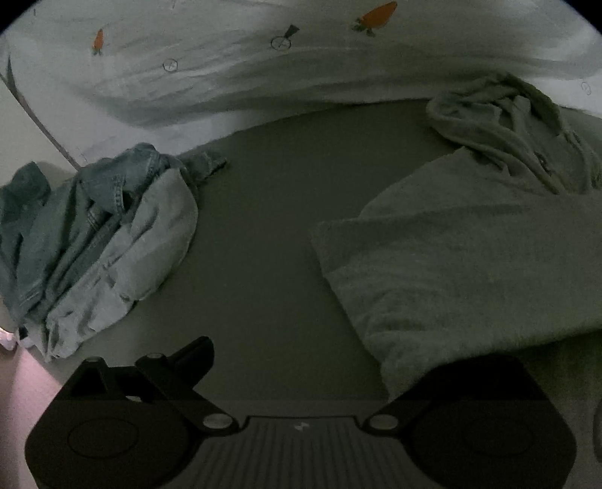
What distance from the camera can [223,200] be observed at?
318 mm

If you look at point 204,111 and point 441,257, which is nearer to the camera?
point 441,257

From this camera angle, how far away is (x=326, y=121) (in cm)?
38.0

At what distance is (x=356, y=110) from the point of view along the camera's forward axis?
1.248 feet

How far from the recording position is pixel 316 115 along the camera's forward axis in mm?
405

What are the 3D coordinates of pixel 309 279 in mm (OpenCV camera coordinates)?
(6, 7, 208)

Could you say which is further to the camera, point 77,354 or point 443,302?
point 77,354

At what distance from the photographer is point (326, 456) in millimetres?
49

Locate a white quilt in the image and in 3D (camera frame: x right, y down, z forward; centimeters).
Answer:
[263, 68], at (-5.6, -30.5, 34.3)

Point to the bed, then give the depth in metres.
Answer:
(263,233), 0.256 metres

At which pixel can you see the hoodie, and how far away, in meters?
(470,256), 0.161 meters

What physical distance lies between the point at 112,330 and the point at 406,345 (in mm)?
269

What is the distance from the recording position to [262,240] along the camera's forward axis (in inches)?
9.86

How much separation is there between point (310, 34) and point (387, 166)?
0.23 metres

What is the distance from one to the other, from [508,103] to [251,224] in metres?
0.40

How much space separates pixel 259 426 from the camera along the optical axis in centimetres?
5.9

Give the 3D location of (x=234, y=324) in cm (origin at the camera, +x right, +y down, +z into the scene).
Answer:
(-4.9, 4.0, 20.2)

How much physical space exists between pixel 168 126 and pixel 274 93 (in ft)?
0.77

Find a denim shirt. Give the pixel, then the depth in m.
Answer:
[94, 241], 0.295 m

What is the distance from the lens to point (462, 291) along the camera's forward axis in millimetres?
146

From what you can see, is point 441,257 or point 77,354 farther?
point 77,354
